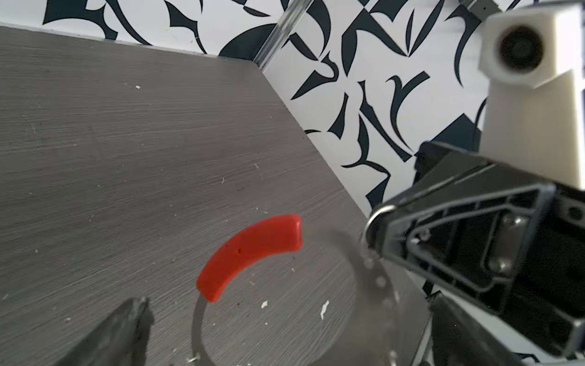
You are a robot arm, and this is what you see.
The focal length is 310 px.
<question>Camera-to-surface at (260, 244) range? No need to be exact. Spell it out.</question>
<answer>Seventeen centimetres.</answer>
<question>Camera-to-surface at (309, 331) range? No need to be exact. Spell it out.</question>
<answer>Forty-seven centimetres.</answer>
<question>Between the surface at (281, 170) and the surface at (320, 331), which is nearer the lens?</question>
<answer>The surface at (320, 331).</answer>
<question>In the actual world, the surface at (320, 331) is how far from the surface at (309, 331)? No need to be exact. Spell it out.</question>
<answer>Two centimetres.</answer>
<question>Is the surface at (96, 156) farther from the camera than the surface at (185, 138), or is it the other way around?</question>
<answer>The surface at (185, 138).</answer>
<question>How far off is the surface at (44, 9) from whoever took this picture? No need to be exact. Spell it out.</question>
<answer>Forty-six centimetres.</answer>
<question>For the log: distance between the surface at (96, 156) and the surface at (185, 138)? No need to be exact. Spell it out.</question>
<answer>Fifteen centimetres.</answer>
